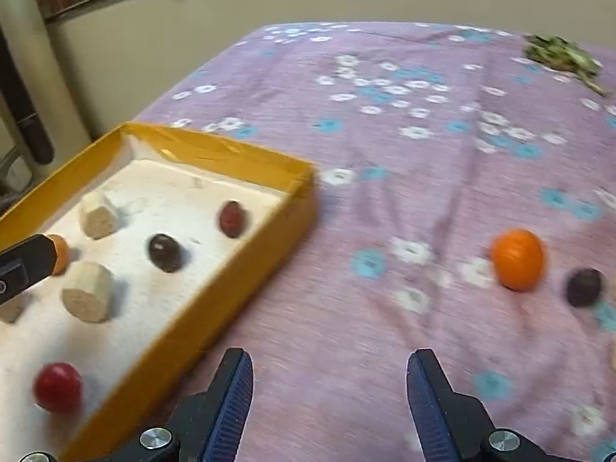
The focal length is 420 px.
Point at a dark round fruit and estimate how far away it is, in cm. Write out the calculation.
Position in the image: (165, 254)
Opposite edges: (149, 239), (182, 266)
Apparent size = √((182 − 149)² + (266 − 239)²) = 43 px
Real size ≈ 2.9 cm
Distance from the camera = focal length × real size / apparent size = 420 × 2.9 / 43 = 28.3 cm
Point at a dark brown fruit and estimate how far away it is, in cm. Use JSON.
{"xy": [234, 217], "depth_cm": 29.0}
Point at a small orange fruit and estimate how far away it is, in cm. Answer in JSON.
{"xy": [516, 252], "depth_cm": 21.6}
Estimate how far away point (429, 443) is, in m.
0.090
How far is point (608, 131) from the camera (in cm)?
34.0
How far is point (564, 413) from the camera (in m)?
0.173
